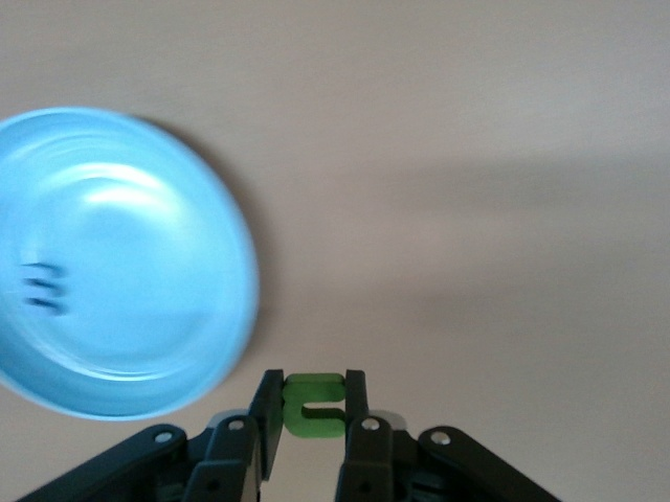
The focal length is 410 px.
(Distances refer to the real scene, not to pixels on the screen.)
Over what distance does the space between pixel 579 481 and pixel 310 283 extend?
0.826 feet

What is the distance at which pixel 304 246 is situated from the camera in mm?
265

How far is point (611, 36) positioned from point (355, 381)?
24.5 centimetres

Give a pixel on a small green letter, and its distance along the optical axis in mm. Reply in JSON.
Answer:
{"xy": [314, 407], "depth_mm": 151}

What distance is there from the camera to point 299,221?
0.858 ft

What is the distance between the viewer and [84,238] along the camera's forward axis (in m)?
0.26

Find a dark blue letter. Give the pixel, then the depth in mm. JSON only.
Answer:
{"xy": [43, 286], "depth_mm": 268}

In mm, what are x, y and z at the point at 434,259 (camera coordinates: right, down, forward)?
(63, 3, 265)

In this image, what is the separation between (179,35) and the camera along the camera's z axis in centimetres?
23.9

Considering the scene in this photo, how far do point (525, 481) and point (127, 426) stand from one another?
0.30 meters

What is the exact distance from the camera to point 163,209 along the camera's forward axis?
25.8cm

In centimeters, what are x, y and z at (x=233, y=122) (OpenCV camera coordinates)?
(-6.4, -8.2, 24.9)

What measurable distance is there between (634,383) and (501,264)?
0.13 metres

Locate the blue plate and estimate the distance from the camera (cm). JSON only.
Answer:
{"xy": [126, 335], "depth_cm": 27.8}

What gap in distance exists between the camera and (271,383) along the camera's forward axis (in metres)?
0.15

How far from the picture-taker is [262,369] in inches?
11.25

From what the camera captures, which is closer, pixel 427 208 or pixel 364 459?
pixel 364 459

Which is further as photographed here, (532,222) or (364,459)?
(532,222)

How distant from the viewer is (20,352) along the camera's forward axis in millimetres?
274

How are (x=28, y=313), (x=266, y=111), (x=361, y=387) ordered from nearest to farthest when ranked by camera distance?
(x=361, y=387)
(x=266, y=111)
(x=28, y=313)
